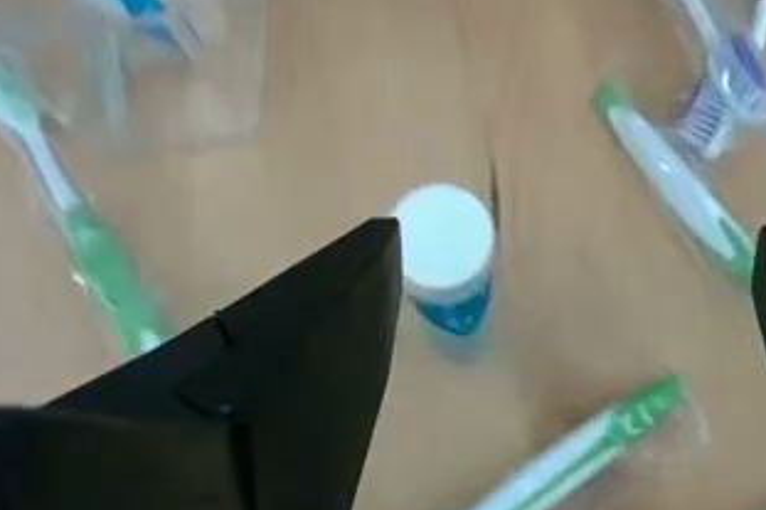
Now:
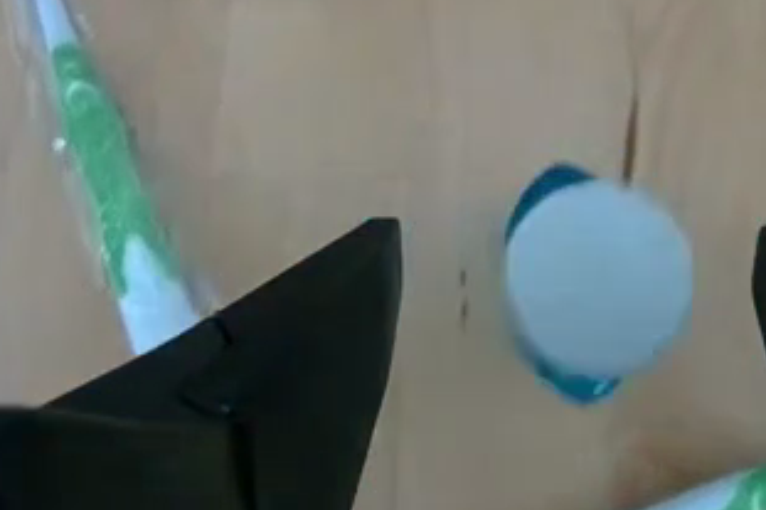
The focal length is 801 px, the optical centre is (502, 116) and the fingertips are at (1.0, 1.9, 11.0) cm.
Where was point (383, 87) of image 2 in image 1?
[310, 191]
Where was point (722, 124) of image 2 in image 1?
[555, 165]
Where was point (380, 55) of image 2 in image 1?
[305, 170]
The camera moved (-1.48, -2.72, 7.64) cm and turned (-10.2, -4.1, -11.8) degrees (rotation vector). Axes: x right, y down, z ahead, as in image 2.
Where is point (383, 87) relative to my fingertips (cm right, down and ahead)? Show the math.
Same point in image 1: (310, 191)
Lens distortion: small
Without the rotation = (310, 191) rotated by (10.2, 4.1, 11.8) degrees = (372, 14)
Shift in y = 14 − 87 = -73 px
Pixels from centre = 14 − 116 = -102 px
Depth = (focal length × move down − pixels from centre × move ahead) ÷ shift = (801 × (-2.72) − (-102) × 7.64) ÷ (-73) = (-2178.72 − (-779.28)) ÷ (-73) = -1399.44 ÷ (-73) = 19.2 cm
Right of the camera = (x − centre x) × depth ÷ focal length = (383 − 502) × 19.2 ÷ 801 = -2.9 cm
Down from the camera = (y − centre y) × depth ÷ focal length = (87 − 116) × 19.2 ÷ 801 = -0.7 cm
From the fingertips = (right, down, depth) − fingertips = (-2.9, -0.7, 19.2) − (1.0, 1.9, 11.0) = (-3.9, -2.6, 8.2) cm
If I closed now, would that point be between the fingertips? no
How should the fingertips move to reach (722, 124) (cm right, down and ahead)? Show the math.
Same point in image 1: (555, 165)
Lens distortion: small
Without the rotation = (555, 165) rotated by (10.2, 4.1, 11.8) degrees = (616, 39)
Shift in x = 616 − 722 = -106 px
Pixels from centre = 616 − 502 = 114 px
Depth = (focal length × move right − pixels from centre × move ahead) ÷ shift = (801 × (-1.48) − 114 × 7.64) ÷ (-106) = (-1185.48 − 870.96) ÷ (-106) = -2056.44 ÷ (-106) = 19.4 cm
Right of the camera = (x − centre x) × depth ÷ focal length = (722 − 502) × 19.4 ÷ 801 = 5.3 cm
Down from the camera = (y − centre y) × depth ÷ focal length = (124 − 116) × 19.4 ÷ 801 = 0.2 cm
From the fingertips = (right, down, depth) − fingertips = (5.3, 0.2, 19.4) − (1.0, 1.9, 11.0) = (4.3, -1.7, 8.4) cm
If I closed now, would that point be between the fingertips? no
